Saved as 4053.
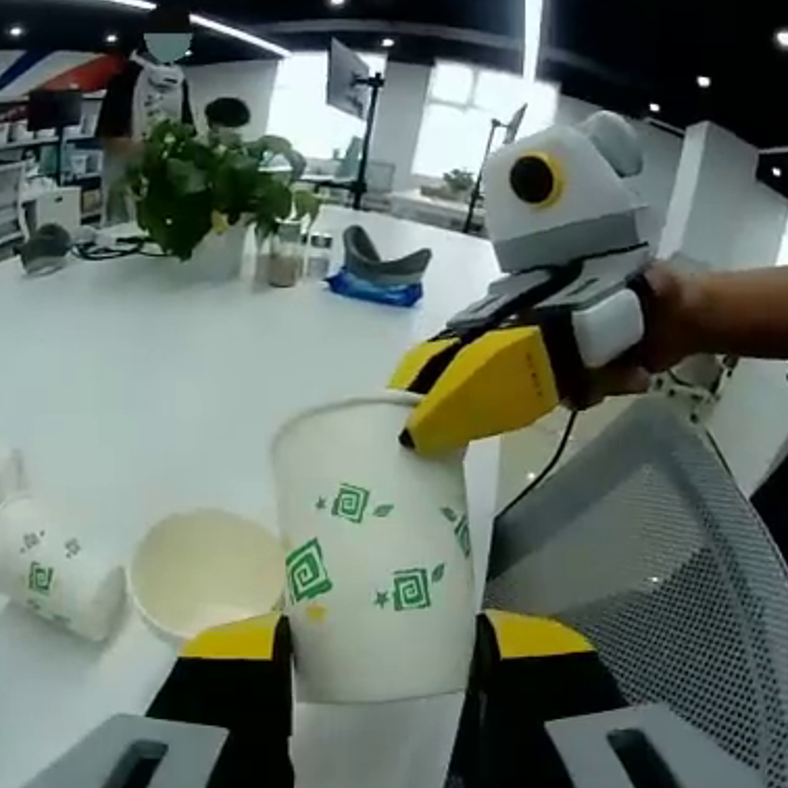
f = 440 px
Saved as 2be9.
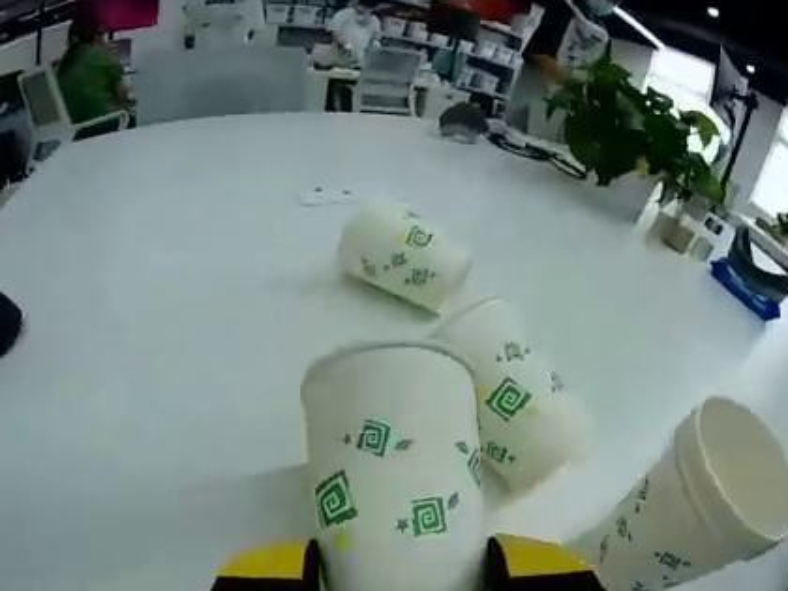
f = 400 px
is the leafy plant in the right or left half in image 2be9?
Right.
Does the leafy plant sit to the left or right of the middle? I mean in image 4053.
Left.
